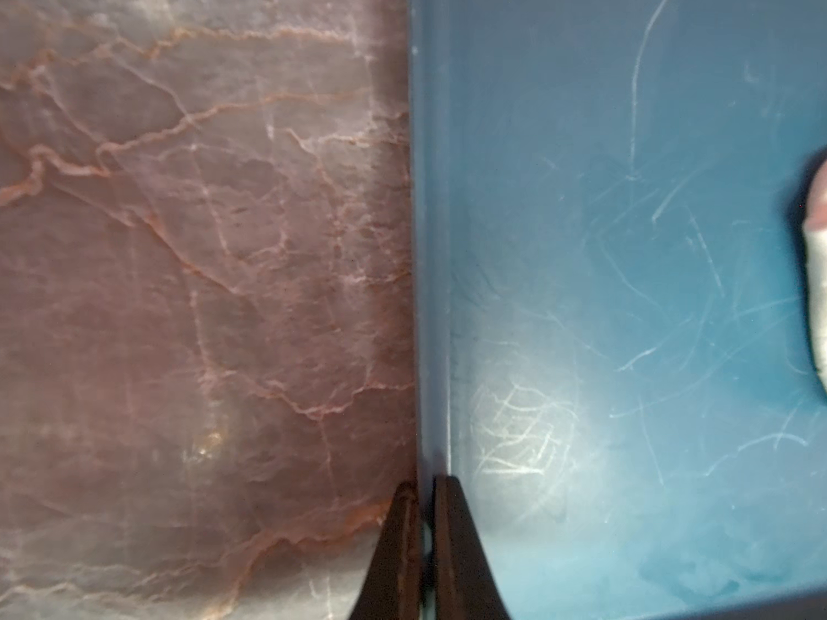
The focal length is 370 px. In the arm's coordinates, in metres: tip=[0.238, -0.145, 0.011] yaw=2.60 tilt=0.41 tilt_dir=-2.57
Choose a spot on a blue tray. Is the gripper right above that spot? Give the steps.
Blue tray: at (636, 100)
Going straight down, the gripper lands at: (427, 491)
Gap right in the picture ≈ 0.051 m
Gap up in the picture ≈ 0.092 m
Picture right, in the arm's axes = (cos(yaw), sin(yaw)) = (cos(2.60), sin(2.60)) = (-0.857, 0.516)
Picture up, in the arm's axes = (-sin(yaw), cos(yaw)) = (-0.516, -0.857)
Move = gap right · picture right + gap up · picture up = 0.051 · (-0.857, 0.516) + 0.092 · (-0.516, -0.857) = (-0.091, -0.053) m
Goal = tip + move = (0.238, -0.145) + (-0.091, -0.053) = (0.147, -0.198) m
Distance to move = √((-0.091)² + (-0.053)²) = 0.105 m
Lined up (within 0.02 m)? 0.105 ≥ 0.02, so no
